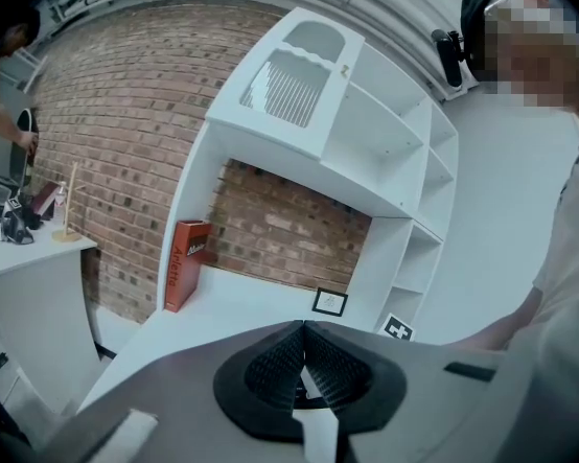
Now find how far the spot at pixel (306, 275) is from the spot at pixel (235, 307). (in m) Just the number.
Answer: 0.373
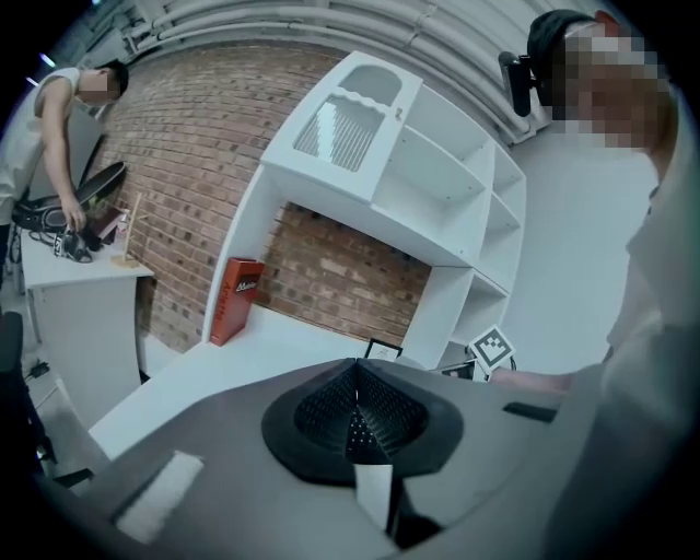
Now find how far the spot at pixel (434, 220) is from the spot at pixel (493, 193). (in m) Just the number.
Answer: 0.282
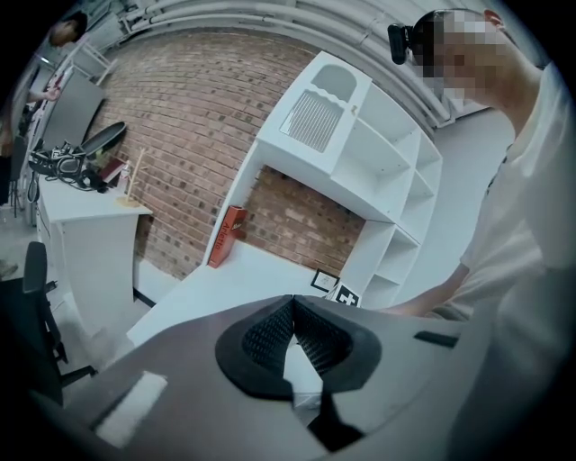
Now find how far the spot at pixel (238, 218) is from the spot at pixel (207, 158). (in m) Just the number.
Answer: 0.501
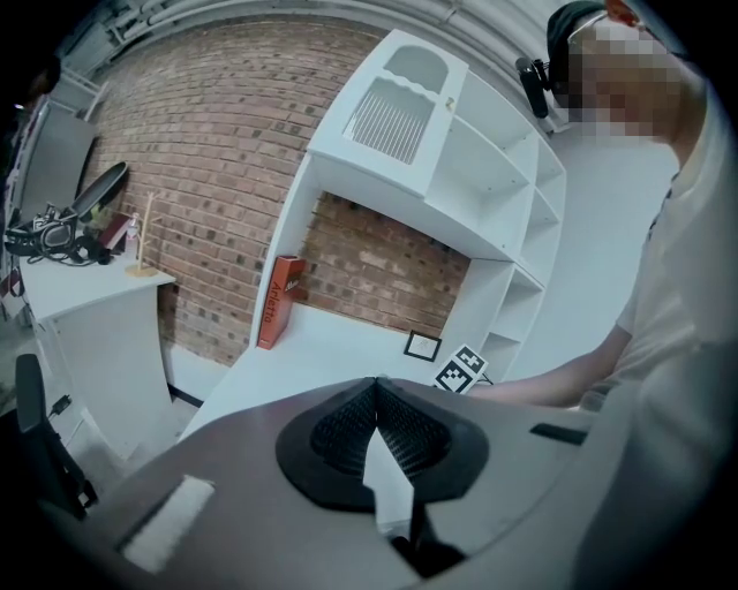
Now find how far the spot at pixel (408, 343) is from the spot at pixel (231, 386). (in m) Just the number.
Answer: 0.643
